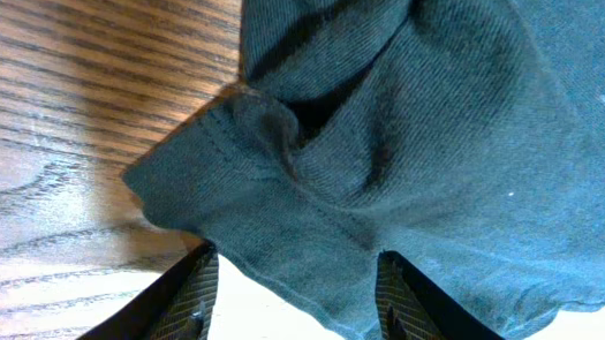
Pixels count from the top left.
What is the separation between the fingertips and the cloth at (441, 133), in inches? 1.9 in
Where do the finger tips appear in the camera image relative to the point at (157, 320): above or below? above
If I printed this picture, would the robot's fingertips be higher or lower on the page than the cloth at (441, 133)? lower
